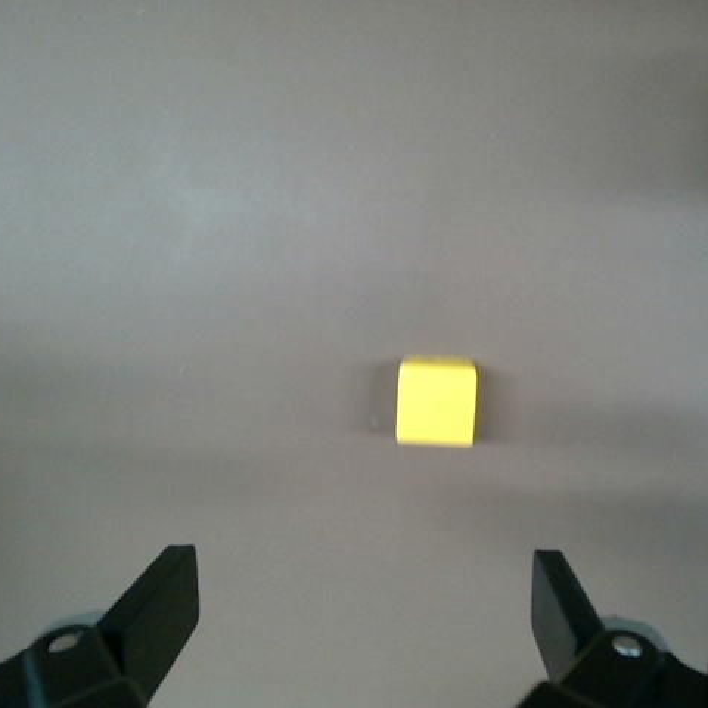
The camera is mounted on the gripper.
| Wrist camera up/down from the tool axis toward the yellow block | up |
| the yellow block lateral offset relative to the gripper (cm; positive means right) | 3.0 |
